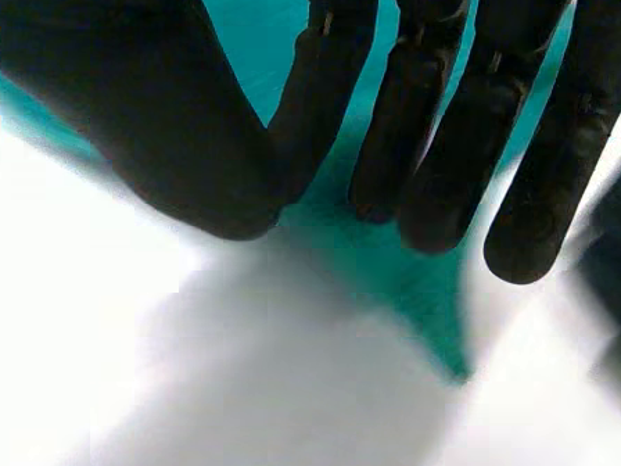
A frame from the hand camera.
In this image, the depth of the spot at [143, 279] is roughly 6.6 inches.
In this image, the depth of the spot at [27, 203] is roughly 6.8 inches.
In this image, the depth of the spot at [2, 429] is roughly 5.2 inches.
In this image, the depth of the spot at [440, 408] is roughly 6.7 inches.
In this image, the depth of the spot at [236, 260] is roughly 7.1 inches.
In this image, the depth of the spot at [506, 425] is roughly 6.8 inches.
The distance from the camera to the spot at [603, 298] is 8.3 inches.
